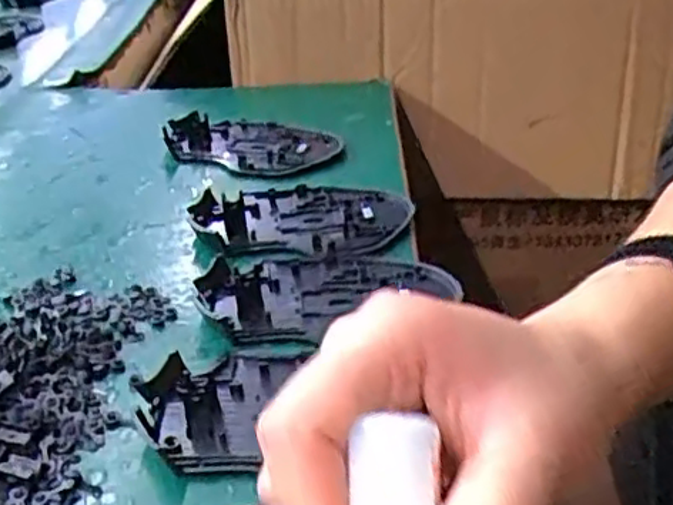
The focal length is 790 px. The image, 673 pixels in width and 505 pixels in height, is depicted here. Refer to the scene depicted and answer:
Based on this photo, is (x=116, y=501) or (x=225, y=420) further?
(x=225, y=420)

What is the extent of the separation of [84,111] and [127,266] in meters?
0.221

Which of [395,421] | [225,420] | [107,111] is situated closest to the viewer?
[395,421]

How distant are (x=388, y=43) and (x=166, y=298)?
1.104 feet

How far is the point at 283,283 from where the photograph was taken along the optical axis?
37.7cm

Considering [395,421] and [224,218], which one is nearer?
[395,421]

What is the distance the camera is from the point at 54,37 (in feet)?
3.486

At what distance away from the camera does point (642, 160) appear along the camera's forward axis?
2.105ft

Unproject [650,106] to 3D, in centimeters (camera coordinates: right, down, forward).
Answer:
(24.4, -11.3, 63.0)

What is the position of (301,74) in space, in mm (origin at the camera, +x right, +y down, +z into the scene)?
(-34, -172, 767)

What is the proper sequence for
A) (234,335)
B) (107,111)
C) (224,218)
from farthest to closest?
(107,111) > (224,218) > (234,335)

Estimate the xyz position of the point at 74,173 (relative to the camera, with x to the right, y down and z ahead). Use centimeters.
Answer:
(-16.4, -5.0, 48.9)

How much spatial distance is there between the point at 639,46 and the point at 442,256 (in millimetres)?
236

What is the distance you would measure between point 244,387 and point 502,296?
47.9cm

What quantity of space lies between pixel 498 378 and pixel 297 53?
577mm

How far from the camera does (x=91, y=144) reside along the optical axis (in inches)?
20.70

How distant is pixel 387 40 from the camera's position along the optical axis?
625 mm

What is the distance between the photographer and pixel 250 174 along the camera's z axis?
1.582 ft

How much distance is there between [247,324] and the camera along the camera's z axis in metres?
0.352

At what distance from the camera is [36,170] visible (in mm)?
498

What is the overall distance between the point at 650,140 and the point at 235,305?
418 mm

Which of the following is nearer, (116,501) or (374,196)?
(116,501)

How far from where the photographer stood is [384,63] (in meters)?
0.629
